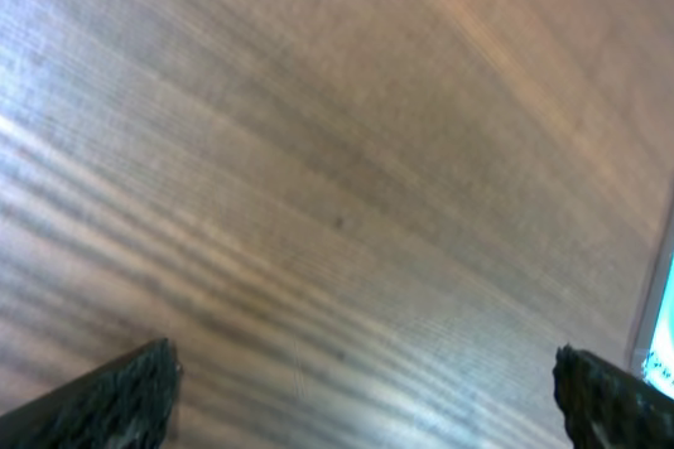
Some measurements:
The straight-line distance between the gripper tips and the phone is 20.6cm.
